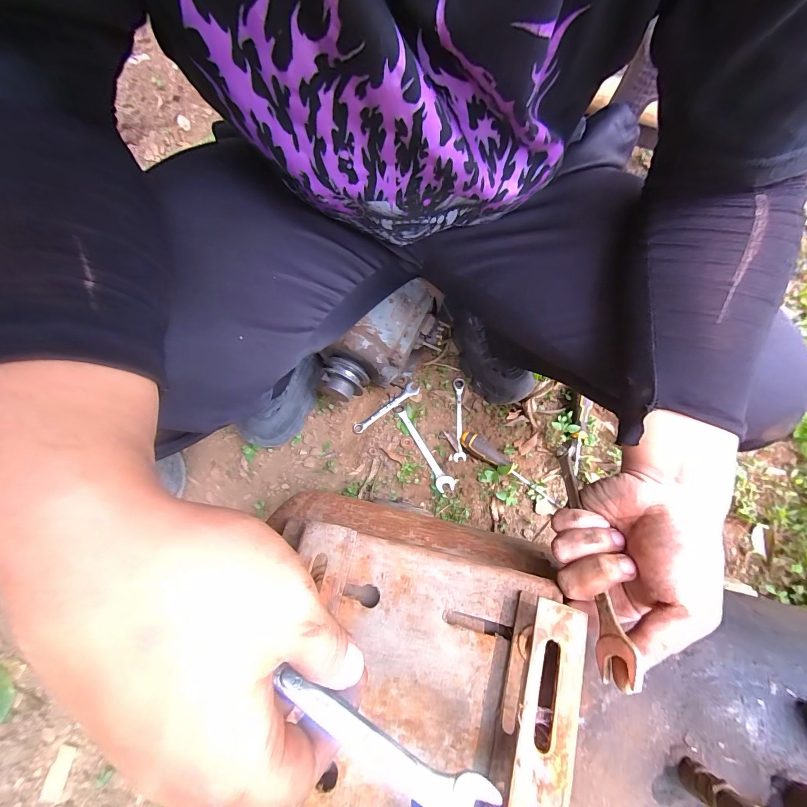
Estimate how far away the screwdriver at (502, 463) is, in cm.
57.8
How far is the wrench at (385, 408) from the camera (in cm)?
63.3
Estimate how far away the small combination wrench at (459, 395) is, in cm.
63.0
